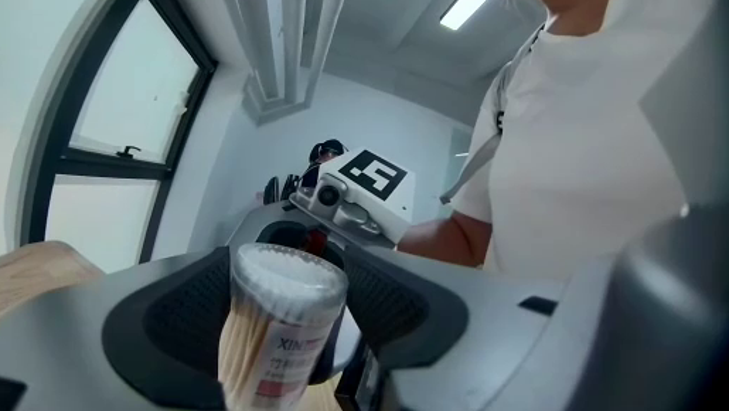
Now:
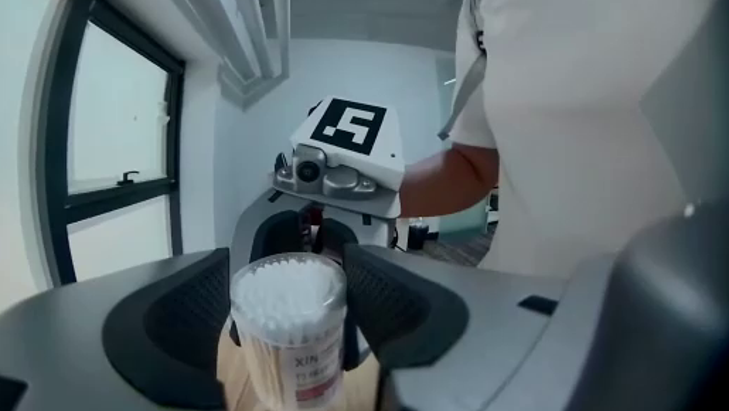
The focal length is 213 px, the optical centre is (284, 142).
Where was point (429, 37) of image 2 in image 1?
[452, 107]
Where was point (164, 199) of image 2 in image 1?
[156, 184]
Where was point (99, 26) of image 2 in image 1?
[152, 2]
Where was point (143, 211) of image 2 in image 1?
[132, 188]
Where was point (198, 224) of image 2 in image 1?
[179, 218]
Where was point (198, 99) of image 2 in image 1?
[219, 102]
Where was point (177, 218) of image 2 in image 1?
[161, 206]
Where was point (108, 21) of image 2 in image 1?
[161, 1]
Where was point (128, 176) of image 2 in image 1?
[129, 150]
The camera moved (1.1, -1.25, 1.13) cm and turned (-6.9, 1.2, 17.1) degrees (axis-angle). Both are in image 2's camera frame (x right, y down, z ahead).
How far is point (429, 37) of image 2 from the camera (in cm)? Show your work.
Same point in image 1: (452, 107)
Lens distortion: too large to triangulate
Depth: about 241.9 cm
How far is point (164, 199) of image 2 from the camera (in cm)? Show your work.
Same point in image 1: (156, 184)
Lens distortion: too large to triangulate
Depth: about 136.4 cm
